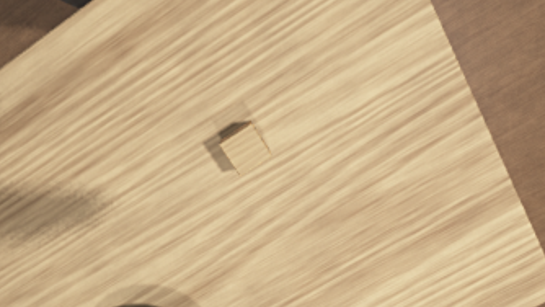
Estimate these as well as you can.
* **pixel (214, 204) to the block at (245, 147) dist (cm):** 8.0
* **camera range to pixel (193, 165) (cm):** 39.5
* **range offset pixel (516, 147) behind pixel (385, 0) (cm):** 96.9
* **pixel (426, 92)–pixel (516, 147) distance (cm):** 114.9
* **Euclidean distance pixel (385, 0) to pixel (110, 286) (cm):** 39.6
